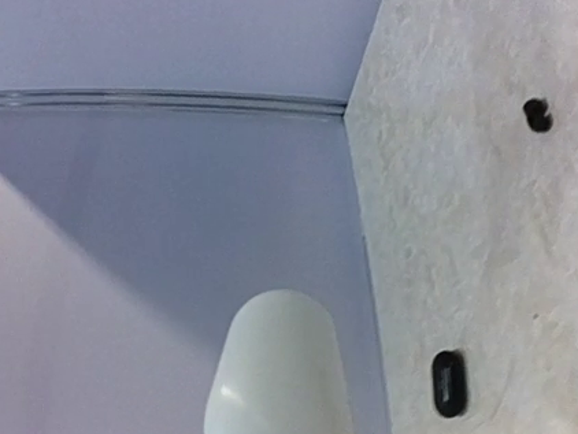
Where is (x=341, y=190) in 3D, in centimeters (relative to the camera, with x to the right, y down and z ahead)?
(9.7, -4.8, 85.2)

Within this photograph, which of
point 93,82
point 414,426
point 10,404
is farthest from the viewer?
point 93,82

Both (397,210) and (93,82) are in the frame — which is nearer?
(397,210)

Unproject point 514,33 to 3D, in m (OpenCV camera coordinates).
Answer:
(0.192, -0.157, 0.346)

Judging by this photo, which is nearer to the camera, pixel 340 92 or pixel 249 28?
pixel 249 28

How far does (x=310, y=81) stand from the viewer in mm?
908

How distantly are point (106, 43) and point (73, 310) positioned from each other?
1.599 feet

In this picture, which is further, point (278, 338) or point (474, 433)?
point (474, 433)

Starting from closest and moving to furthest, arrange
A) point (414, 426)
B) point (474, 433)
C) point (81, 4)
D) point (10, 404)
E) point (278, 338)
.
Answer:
point (278, 338) → point (474, 433) → point (414, 426) → point (10, 404) → point (81, 4)

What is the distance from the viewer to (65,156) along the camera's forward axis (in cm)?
80.8

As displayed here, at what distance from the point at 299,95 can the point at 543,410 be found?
0.77 metres

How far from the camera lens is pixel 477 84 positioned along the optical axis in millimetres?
411

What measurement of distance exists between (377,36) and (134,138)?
0.48 meters

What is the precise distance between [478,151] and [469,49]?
106 mm

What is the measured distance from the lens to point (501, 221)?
0.37m

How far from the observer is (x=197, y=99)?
91.5cm

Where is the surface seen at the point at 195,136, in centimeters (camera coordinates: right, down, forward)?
(-18.0, -15.6, 87.8)

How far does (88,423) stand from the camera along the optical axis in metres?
0.56

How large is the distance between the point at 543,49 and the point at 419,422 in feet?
1.36

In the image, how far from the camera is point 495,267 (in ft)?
1.24

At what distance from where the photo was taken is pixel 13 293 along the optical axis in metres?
0.64

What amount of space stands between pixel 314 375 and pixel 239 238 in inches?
27.24

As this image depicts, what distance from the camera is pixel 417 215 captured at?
548 millimetres
